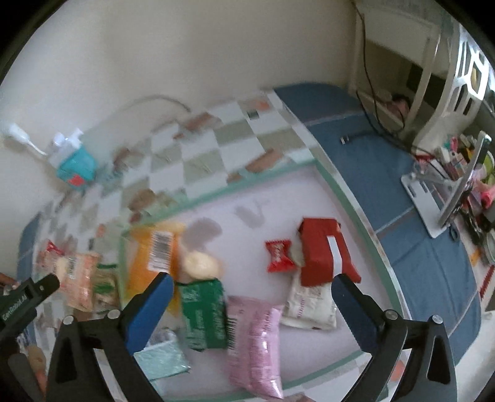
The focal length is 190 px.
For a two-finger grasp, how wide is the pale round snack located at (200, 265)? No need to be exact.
Close to 0.03 m.
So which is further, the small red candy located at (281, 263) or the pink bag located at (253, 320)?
Probably the small red candy.
